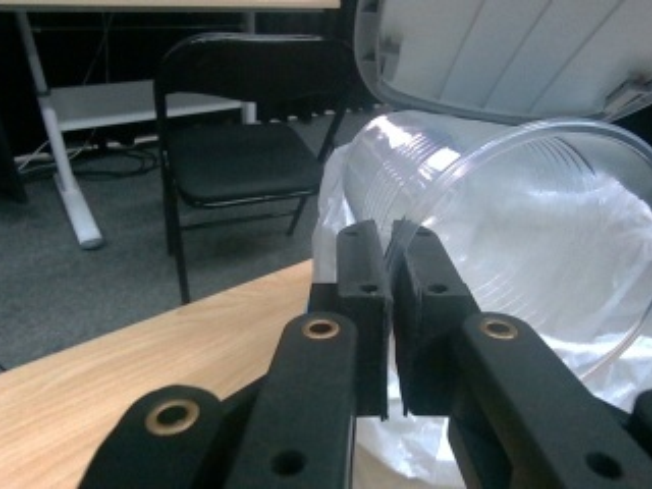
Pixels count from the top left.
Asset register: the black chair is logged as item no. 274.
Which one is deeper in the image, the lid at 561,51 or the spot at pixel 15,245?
The spot at pixel 15,245
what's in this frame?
A black gripper holds the rim of a clear plastic cup by a white bag and an open grey lid, with a wooden table and a black folding chair in view.
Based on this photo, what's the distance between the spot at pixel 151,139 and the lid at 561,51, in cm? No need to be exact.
214 cm
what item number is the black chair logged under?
It's logged as item no. 274.
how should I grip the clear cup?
Pinch it lightly, since thin plastic can crack or crush under too much force.
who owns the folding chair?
Can't tell from the photo.
